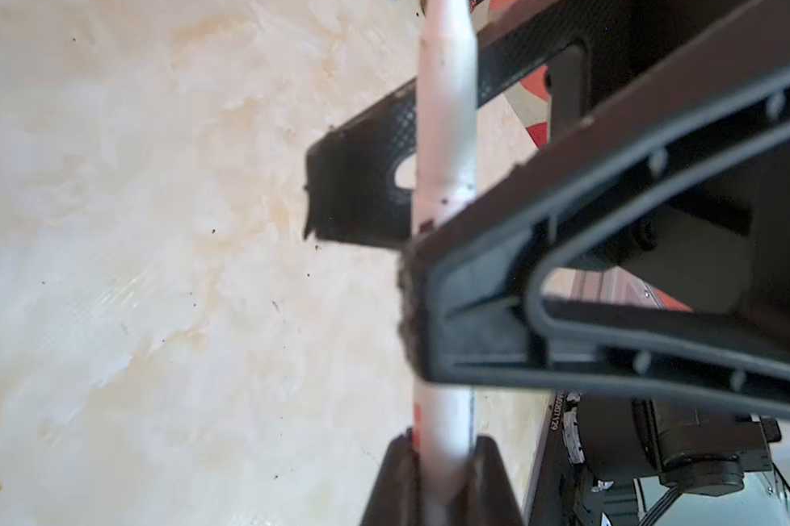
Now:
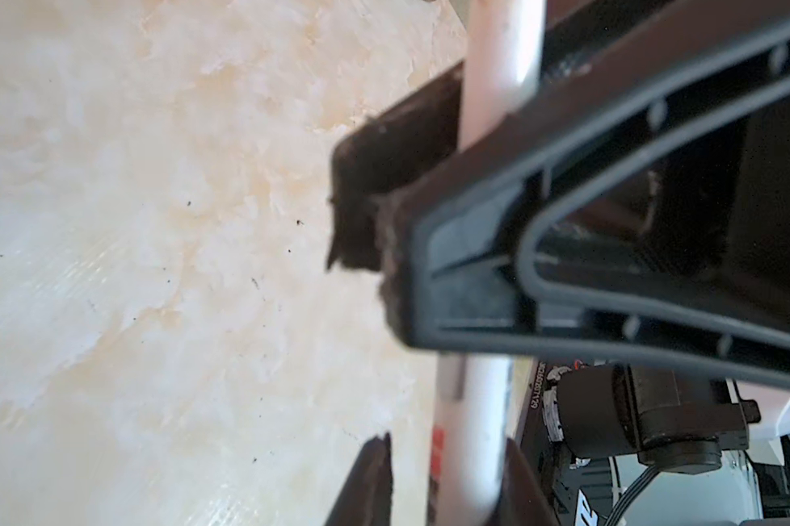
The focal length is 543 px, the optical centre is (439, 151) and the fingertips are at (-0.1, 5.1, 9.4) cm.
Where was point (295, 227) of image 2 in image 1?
[313, 252]
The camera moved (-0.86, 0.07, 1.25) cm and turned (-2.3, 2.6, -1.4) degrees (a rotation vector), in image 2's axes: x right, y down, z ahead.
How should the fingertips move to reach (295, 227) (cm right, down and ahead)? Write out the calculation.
Same point in image 1: (313, 252)
Lens distortion: small, but non-square pixels can throw off triangulation
Estimated depth ≈ 31.0 cm
Right of the camera ≈ -8.2 cm
Down from the camera ≈ 4.1 cm
From the fingertips = (right, down, depth) - fingertips = (-8.2, 4.1, 31.0) - (-0.1, 5.1, 9.4) = (-8.1, -1.0, 21.6) cm
If I closed now, would that point be between the fingertips? no
